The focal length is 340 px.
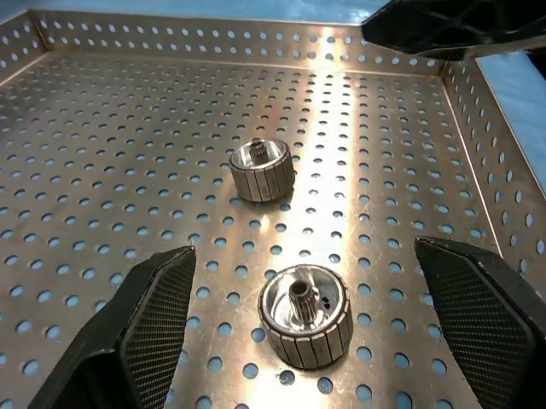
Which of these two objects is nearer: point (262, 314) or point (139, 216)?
point (262, 314)

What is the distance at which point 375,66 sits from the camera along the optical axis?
0.988 feet

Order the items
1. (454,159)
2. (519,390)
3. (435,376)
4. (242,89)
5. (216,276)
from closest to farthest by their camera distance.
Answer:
(519,390), (435,376), (216,276), (454,159), (242,89)

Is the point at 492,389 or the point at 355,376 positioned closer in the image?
the point at 492,389

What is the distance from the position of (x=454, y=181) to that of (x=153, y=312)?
200 millimetres

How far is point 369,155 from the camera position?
231 mm

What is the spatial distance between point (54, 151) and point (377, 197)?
22.6 centimetres

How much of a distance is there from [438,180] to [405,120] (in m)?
0.07

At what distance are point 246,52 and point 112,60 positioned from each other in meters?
0.14

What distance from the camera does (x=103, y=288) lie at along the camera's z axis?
0.17 metres

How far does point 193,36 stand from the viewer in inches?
12.24

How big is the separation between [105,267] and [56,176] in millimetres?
90

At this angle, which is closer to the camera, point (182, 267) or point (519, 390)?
point (519, 390)

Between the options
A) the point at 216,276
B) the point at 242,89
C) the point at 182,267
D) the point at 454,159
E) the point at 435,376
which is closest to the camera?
the point at 182,267

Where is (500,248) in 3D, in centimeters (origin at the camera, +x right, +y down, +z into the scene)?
(11.8, 2.3, 17.8)

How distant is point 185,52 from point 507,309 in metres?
0.33

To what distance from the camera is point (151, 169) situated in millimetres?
228

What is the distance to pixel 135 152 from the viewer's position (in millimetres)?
240

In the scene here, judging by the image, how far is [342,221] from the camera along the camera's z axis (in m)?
0.20

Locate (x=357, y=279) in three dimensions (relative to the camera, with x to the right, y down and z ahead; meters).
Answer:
(0.041, 0.037, 0.170)

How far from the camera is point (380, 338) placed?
0.15 metres

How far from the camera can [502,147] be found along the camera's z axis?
0.19m

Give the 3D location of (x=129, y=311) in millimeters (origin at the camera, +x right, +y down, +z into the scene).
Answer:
(-29, 21, 66)
